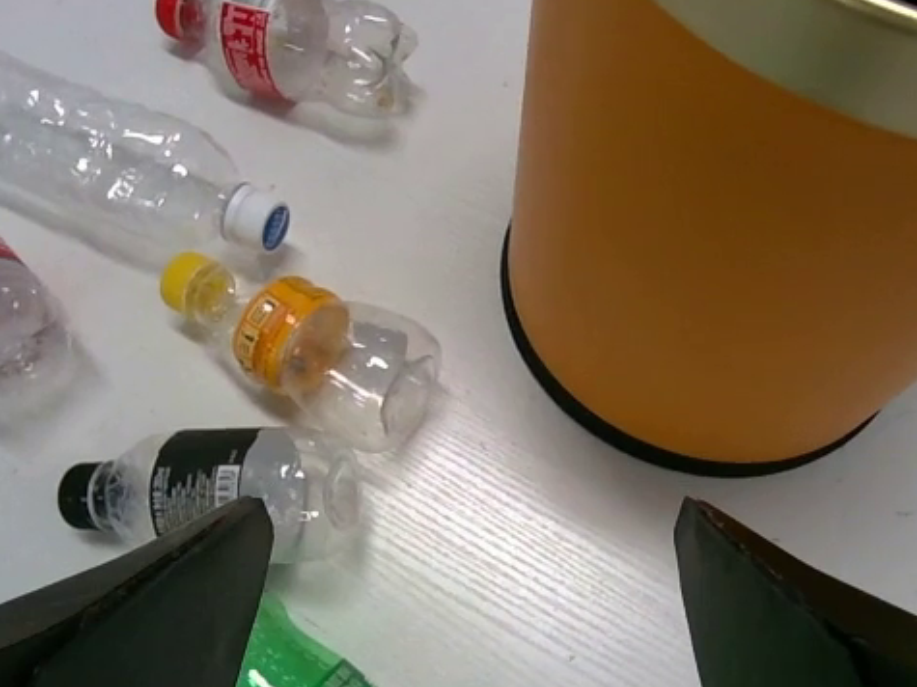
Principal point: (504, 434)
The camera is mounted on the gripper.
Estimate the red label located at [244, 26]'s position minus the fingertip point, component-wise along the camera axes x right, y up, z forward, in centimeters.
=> -13.9, 24.4, 26.7
